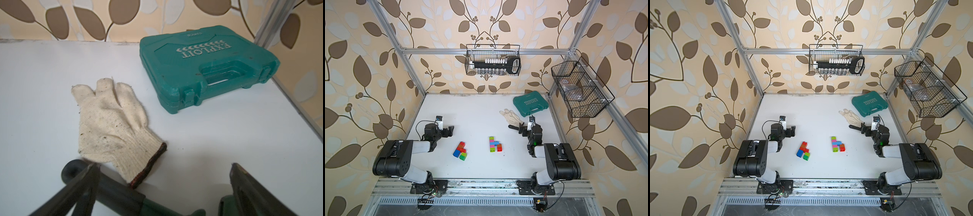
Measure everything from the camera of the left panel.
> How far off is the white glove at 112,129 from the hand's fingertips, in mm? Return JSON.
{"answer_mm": 124}
